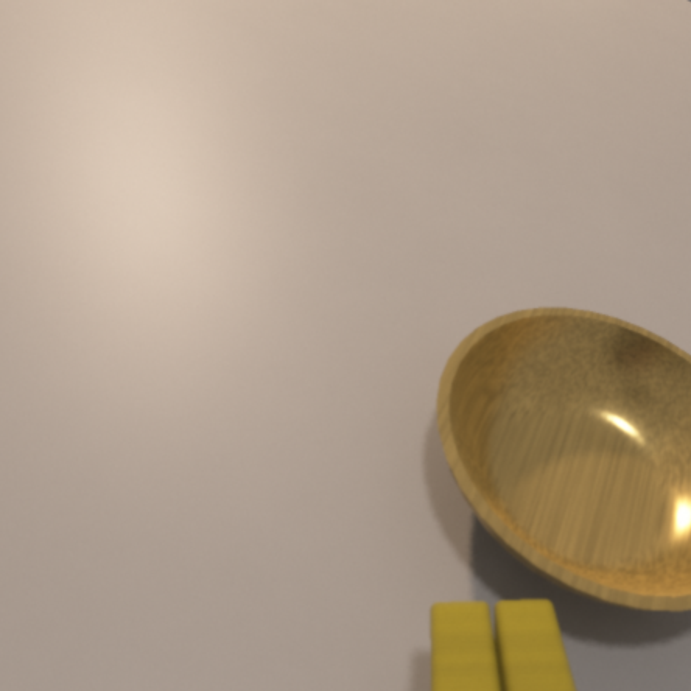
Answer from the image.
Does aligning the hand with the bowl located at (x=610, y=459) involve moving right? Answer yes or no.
yes
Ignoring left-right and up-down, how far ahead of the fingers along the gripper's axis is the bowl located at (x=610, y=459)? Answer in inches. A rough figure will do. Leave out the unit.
3
